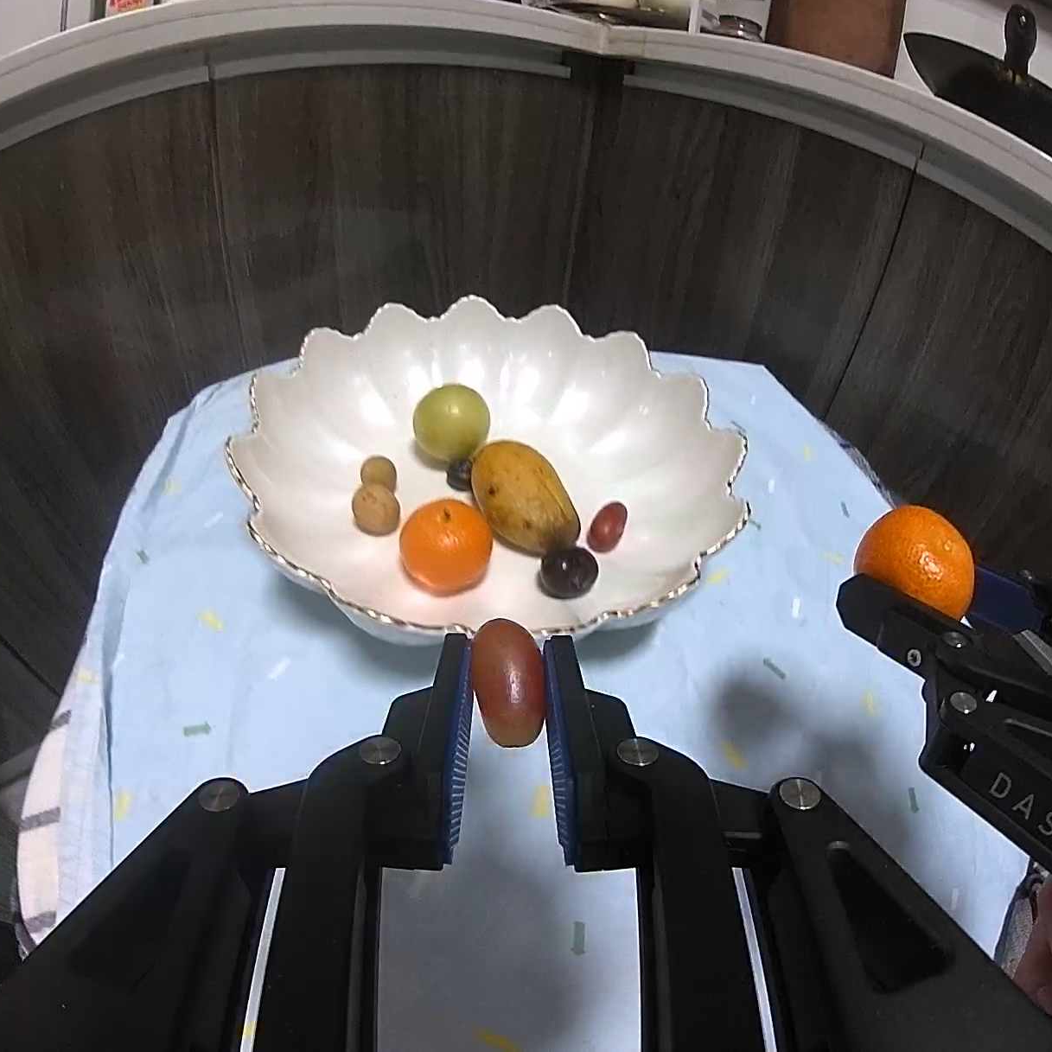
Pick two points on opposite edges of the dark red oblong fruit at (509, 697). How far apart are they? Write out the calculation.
True size: about 2.9 cm
Opposite edges: (502, 619), (514, 747)
Size in the image = sqrt((514 - 502)^2 + (747 - 619)^2) = 129 px
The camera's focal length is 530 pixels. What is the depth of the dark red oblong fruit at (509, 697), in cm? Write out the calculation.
Depth = focal length * true size / size in the image = 530 * 2.9 / 129 = 11.9 cm
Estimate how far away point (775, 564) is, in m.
0.306
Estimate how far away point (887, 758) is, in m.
0.210
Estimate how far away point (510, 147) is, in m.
0.479
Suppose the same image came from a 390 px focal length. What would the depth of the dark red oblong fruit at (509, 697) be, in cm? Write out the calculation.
Depth = focal length * true size / size in the image = 390 * 2.9 / 129 = 8.8 cm
